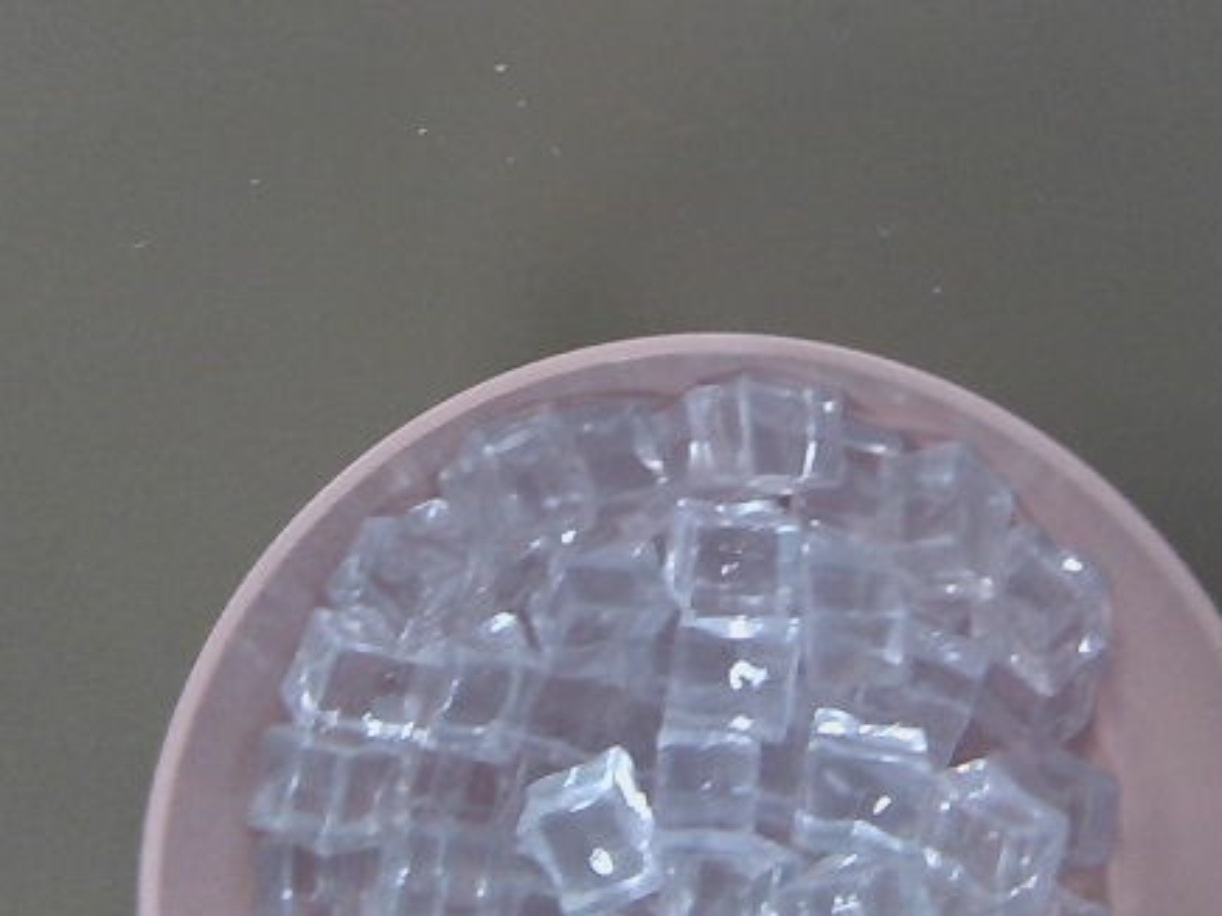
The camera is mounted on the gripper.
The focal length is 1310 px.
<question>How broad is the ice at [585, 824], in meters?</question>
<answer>0.024</answer>
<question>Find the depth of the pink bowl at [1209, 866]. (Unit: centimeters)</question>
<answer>26.0</answer>
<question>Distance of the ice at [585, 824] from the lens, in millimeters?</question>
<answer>257</answer>
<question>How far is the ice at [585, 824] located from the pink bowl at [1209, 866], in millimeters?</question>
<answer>124</answer>
